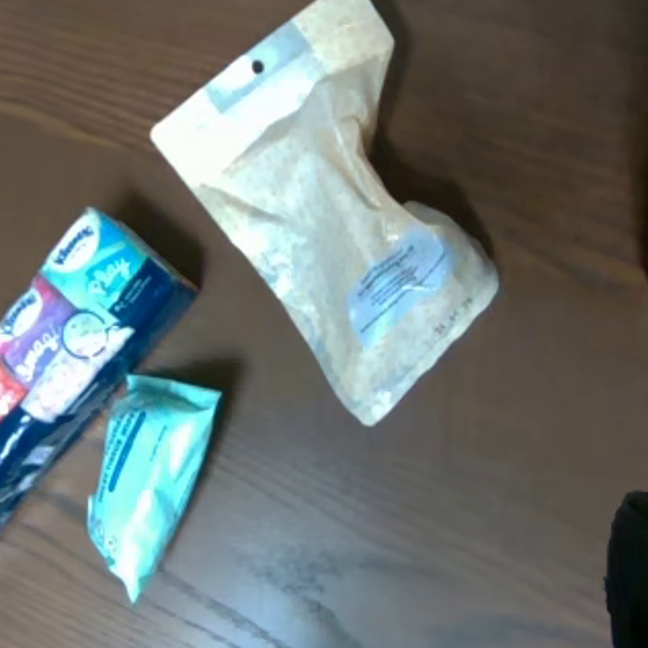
In the actual world, the beige pouch at pixel [380, 273] is how far from the colourful tissue pack at pixel [29, 386] (centimetres)? Round it. Write numbers in words.
Answer:
Twenty-one centimetres.
Camera-to-colourful tissue pack at pixel [29, 386] range (centimetres)? Round it. Write numbers in words.
Answer:
Thirty-eight centimetres.
To pick up the teal packet at pixel [160, 417], how wide is it across (centimetres)? Round it. Write numbers in words.
Answer:
Five centimetres.
Report the longest visible dimension of the teal packet at pixel [160, 417]. I need it in centimetres. Round it. Write numbers in words.
Answer:
Eleven centimetres.
